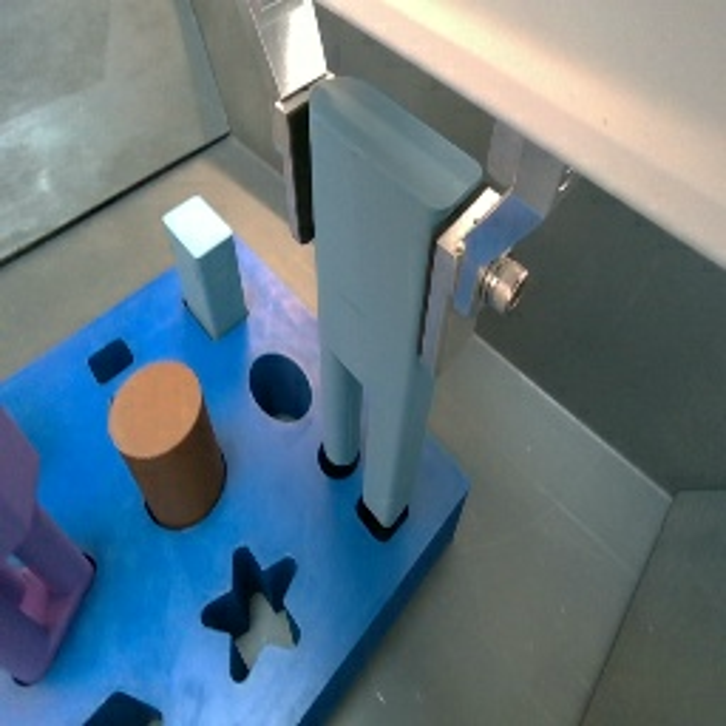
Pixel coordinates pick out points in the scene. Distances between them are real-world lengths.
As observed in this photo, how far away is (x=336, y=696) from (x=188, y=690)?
71 millimetres

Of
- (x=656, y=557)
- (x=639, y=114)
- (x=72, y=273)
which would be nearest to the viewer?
(x=639, y=114)

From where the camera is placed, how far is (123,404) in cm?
19.7

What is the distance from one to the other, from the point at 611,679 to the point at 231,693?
19.0cm

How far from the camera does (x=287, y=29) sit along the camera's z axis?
0.12m

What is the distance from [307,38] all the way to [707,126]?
0.10 m

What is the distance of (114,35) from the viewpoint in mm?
445

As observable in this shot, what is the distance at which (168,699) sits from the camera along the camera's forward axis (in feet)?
0.61

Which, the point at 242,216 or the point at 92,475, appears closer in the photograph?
the point at 92,475

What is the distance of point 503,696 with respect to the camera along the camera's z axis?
23.1 cm

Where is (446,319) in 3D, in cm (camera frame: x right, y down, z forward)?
(2.5, -0.9, 11.9)

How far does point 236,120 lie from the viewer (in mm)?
486

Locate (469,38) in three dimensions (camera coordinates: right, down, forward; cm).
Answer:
(2.0, -4.3, 7.7)

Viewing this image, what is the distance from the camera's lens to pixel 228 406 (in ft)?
0.85

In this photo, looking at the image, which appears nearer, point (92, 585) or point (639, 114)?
point (639, 114)

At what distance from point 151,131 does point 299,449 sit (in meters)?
0.35

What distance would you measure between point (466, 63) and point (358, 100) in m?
0.05

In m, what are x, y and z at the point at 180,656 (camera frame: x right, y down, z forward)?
(-0.077, 0.097, 0.193)

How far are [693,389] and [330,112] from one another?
0.852ft

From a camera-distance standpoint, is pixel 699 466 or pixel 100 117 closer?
pixel 699 466

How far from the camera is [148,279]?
38.5 cm

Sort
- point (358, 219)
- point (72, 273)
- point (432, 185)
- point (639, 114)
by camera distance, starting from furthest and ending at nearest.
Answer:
1. point (72, 273)
2. point (358, 219)
3. point (432, 185)
4. point (639, 114)

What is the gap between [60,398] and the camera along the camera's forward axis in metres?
0.26
